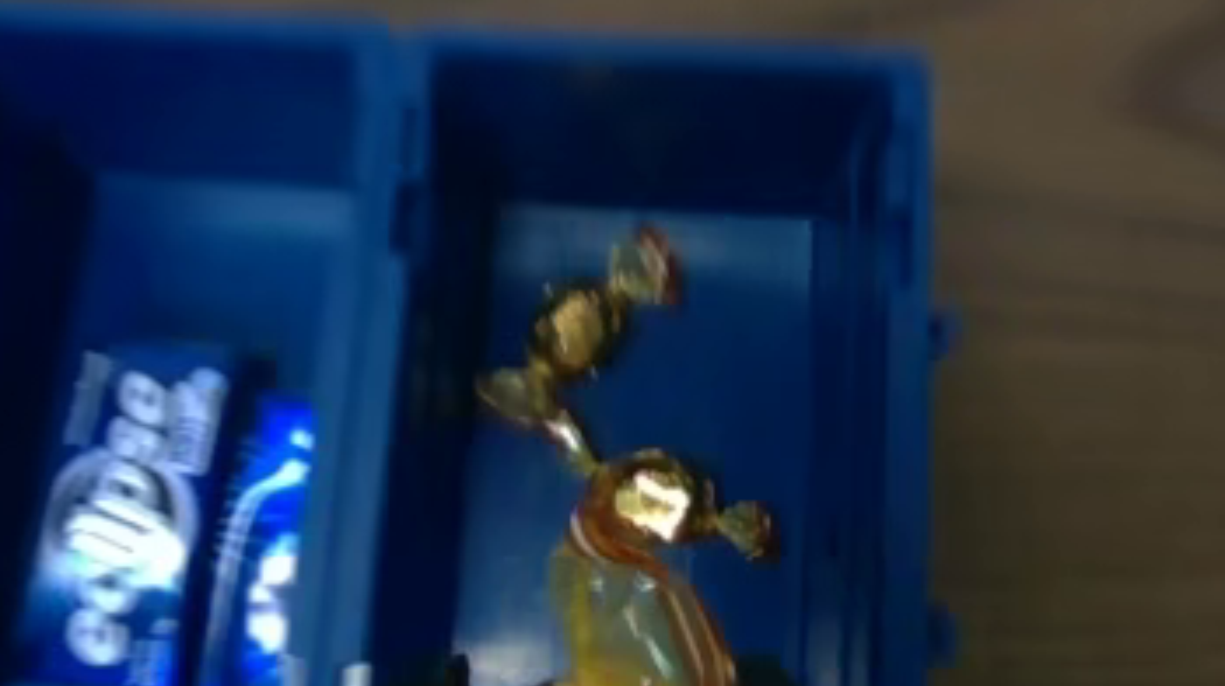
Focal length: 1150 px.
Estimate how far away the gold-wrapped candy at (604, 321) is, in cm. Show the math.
Actual size ≈ 5.7 cm
Edges: (532, 429), (664, 235)
Size in the image = sqrt((664 - 532)^2 + (429 - 235)^2) = 235 px
Distance from the camera = focal length * actual size / size in the image = 1150 * 5.7 / 235 = 27.9 cm
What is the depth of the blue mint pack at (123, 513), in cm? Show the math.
Actual size ≈ 3.5 cm
Edges: (47, 502), (199, 525)
Size in the image = sqrt((199 - 47)^2 + (525 - 502)^2) = 154 px
Distance from the camera = focal length * actual size / size in the image = 1150 * 3.5 / 154 = 26.1 cm
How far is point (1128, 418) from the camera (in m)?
0.28
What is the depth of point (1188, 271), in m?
0.29
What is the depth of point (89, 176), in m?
0.28
